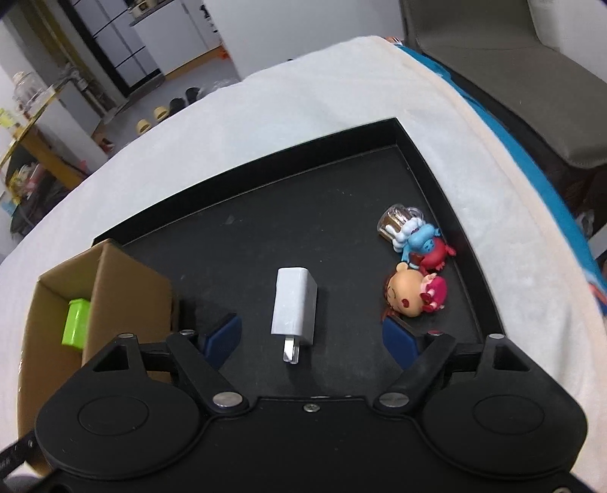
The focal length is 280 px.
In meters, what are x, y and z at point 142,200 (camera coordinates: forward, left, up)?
(0.345, 0.240, 0.076)

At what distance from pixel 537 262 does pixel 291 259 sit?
0.631 ft

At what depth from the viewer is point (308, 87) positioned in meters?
0.351

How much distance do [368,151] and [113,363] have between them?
10.18 inches

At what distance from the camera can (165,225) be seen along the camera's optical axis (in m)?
0.295

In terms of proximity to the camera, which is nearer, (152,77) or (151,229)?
(151,229)

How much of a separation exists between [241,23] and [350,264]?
130.4 centimetres

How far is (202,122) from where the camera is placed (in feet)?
1.317

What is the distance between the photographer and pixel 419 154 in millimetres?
203

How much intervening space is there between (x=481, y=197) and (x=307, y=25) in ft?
4.261

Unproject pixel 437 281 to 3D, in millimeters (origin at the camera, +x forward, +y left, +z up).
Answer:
(151, -72, -16)

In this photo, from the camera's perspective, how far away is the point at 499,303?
0.518ft

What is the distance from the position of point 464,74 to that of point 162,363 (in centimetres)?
49.9

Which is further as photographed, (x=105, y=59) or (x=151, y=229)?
(x=105, y=59)

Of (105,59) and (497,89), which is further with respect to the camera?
(105,59)

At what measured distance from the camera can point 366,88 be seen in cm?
31.0

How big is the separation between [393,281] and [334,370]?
0.069 m

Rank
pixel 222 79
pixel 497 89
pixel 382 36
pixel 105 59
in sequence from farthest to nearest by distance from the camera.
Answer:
pixel 105 59 → pixel 222 79 → pixel 382 36 → pixel 497 89

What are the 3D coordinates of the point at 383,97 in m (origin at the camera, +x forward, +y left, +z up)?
(0.292, -0.084, 0.186)

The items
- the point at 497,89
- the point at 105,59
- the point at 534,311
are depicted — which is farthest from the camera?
the point at 105,59

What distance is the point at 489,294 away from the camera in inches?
5.56

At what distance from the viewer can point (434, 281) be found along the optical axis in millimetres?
151

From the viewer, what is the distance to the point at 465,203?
0.201 metres
